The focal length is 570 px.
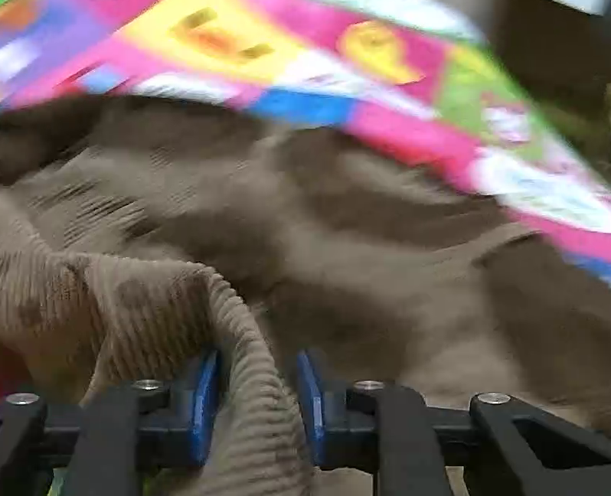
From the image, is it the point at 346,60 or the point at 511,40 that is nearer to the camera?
the point at 346,60

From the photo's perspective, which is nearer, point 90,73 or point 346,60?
point 90,73

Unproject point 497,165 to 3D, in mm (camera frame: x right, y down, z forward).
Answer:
(169, -71, 479)

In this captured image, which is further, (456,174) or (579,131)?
(579,131)

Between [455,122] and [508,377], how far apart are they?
570 mm

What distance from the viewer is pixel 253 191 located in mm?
326

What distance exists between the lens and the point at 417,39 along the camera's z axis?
2.784 feet

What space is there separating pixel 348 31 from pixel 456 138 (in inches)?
13.96

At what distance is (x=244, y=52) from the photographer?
25.62 inches

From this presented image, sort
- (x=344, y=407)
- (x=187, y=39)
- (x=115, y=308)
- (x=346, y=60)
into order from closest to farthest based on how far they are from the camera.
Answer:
(x=344, y=407)
(x=115, y=308)
(x=187, y=39)
(x=346, y=60)

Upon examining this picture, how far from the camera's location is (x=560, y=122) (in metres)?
1.364

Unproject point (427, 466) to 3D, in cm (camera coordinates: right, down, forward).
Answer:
(1.7, 3.0, 7.3)

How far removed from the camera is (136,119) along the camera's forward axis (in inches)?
14.90

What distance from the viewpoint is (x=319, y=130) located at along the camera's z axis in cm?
42.1

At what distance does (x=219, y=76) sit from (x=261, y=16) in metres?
0.200

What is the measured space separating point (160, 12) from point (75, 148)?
35.6 cm

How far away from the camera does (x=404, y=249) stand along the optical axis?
308 millimetres

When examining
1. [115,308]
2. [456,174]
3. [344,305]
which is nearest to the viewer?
[115,308]

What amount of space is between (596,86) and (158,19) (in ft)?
4.113

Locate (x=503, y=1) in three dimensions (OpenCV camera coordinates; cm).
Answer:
(50.3, -60.5, 126.6)

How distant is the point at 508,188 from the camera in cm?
44.6

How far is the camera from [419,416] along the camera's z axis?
0.295 ft

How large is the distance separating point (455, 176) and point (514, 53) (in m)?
1.178
